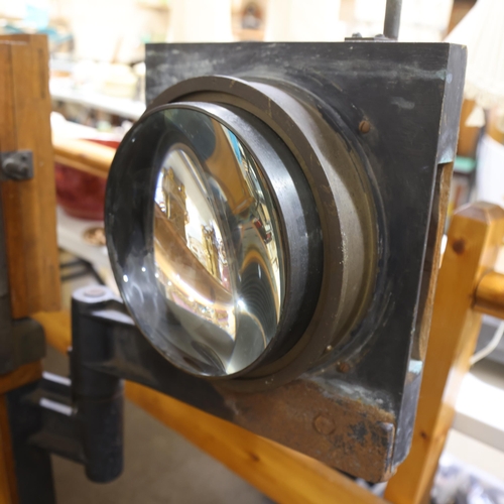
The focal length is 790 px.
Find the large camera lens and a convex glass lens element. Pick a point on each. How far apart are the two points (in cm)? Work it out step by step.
Large camera lens: pixel (214, 238), depth ≈ 44.9 cm
Convex glass lens element: pixel (216, 246), depth ≈ 44.9 cm
Difference across the image ≈ 0.5 cm
Depth difference = 44.9 - 44.9 = 0.0 cm
Straight-line distance = √(difference across the image² + depth difference²) = √(0.5² + 0.0²) = 0.5 cm
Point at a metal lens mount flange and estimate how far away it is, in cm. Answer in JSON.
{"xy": [333, 216], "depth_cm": 40.2}
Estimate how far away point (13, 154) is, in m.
0.560
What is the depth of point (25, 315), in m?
0.593
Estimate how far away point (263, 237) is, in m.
0.423
